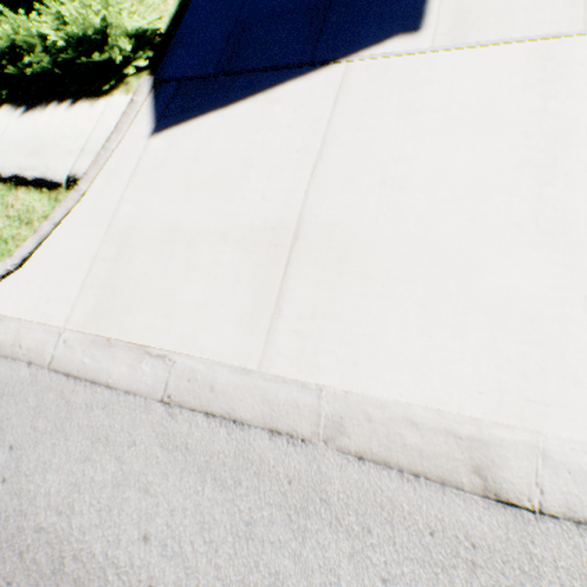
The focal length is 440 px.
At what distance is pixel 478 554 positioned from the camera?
2439 millimetres

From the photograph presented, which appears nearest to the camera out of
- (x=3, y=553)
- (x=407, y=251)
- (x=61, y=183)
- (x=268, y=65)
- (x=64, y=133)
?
(x=407, y=251)

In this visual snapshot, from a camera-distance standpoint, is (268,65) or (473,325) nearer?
(473,325)

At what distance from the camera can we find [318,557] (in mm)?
2747

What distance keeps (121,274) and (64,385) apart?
3.49 feet

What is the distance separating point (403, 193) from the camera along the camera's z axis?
339 centimetres

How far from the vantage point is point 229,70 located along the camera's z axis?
4971 millimetres

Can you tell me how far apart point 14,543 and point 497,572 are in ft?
11.2

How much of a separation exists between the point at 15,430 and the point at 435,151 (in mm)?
4235

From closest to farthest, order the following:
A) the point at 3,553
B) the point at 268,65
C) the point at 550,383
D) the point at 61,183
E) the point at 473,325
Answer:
1. the point at 550,383
2. the point at 473,325
3. the point at 3,553
4. the point at 268,65
5. the point at 61,183

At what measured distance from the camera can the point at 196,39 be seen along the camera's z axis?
216 inches

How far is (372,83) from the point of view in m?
4.04

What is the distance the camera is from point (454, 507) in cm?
256

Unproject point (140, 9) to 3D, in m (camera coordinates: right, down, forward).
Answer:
(-2.23, -4.20, 6.36)

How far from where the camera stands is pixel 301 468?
2.97 meters

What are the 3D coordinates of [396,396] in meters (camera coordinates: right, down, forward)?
(0.67, 0.65, 2.89)

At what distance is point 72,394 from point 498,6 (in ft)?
16.9

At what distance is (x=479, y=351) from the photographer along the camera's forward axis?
109 inches

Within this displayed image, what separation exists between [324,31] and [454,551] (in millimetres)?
4797

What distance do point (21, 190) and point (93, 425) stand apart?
323cm

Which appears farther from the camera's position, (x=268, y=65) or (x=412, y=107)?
(x=268, y=65)

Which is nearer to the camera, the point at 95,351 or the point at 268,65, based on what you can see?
the point at 95,351

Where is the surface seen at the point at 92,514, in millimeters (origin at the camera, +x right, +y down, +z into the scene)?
(-1443, 1580, 3459)
